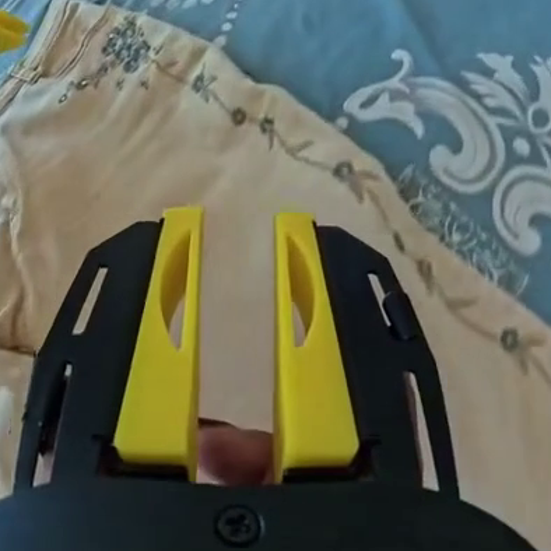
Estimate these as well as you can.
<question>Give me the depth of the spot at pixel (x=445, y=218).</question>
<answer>It's 25.4 cm away.</answer>
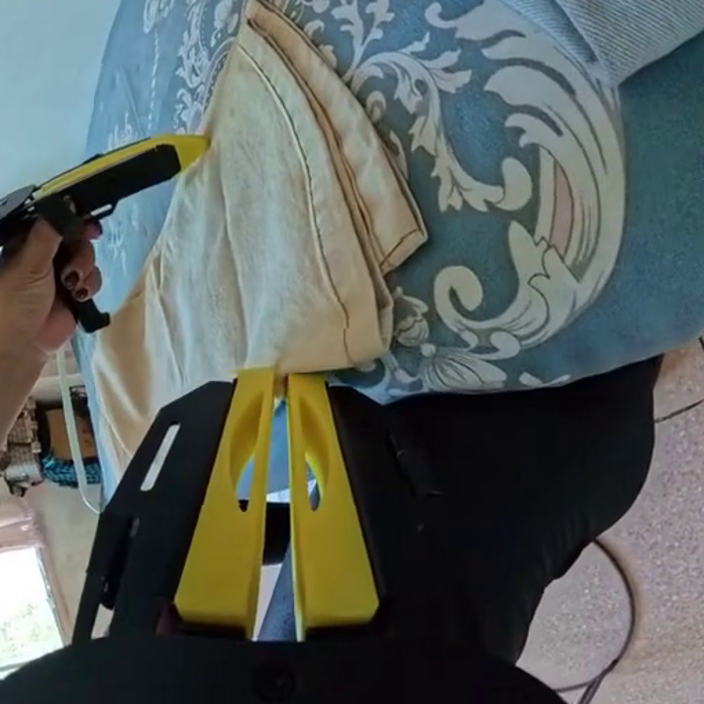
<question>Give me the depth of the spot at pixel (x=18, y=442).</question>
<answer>It's 194.6 cm away.</answer>
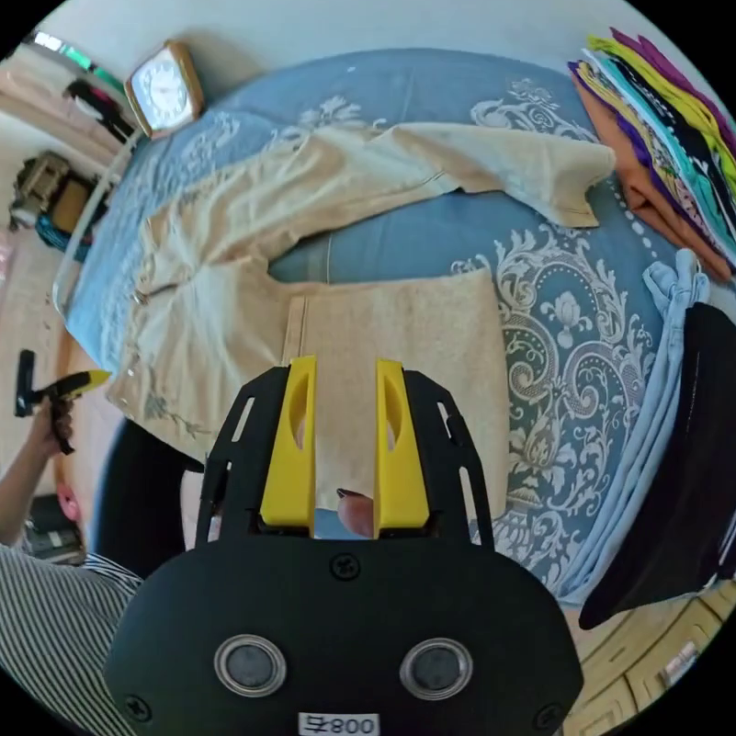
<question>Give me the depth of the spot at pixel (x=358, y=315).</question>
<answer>It's 29.1 cm away.</answer>
